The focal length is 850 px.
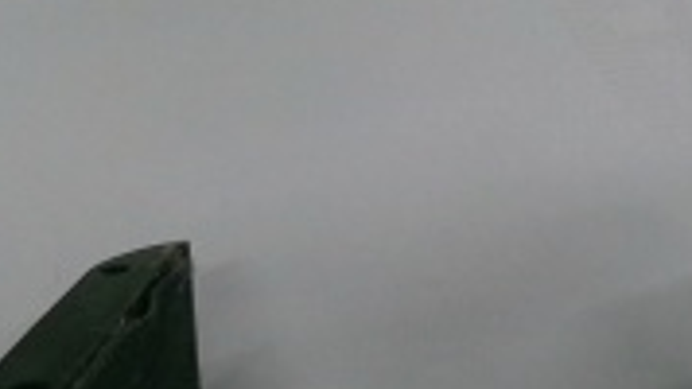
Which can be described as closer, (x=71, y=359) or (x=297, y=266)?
(x=71, y=359)

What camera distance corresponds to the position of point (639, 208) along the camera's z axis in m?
0.170

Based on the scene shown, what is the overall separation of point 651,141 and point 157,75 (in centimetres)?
10.7

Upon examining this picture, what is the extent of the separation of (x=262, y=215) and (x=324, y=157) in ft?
0.067

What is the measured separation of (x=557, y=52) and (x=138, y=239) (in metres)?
0.116

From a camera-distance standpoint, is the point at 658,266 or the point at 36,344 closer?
the point at 36,344

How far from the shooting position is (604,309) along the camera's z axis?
148 mm

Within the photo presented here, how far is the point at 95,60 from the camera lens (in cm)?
16.7

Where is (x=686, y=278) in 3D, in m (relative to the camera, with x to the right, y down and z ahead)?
(0.065, 0.016, 0.158)

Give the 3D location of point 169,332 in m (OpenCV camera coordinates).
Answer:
(-0.019, 0.015, 0.090)

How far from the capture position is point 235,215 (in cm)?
14.5

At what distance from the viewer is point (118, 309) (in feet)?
0.274

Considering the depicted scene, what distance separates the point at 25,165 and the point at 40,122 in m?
0.011

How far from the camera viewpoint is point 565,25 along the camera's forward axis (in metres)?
0.214

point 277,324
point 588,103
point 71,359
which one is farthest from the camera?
point 588,103

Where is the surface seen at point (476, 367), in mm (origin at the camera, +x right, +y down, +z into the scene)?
(21, 28, 133)

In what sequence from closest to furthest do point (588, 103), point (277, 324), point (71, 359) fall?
point (71, 359) < point (277, 324) < point (588, 103)

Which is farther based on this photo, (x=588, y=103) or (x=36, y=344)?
(x=588, y=103)

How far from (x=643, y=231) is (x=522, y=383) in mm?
50

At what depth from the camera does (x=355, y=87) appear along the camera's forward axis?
0.585 feet

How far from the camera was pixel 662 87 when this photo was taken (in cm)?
19.9

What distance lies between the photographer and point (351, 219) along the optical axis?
0.151 meters
